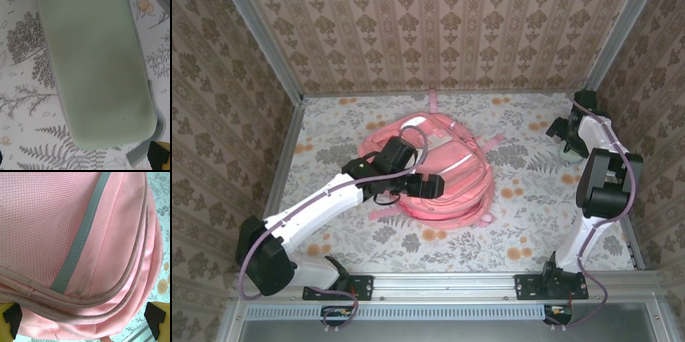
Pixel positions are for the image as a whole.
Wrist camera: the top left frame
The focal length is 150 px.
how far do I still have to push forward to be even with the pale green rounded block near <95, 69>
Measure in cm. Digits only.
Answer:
4.5
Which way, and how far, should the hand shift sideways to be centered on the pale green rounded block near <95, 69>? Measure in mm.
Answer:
right by 17
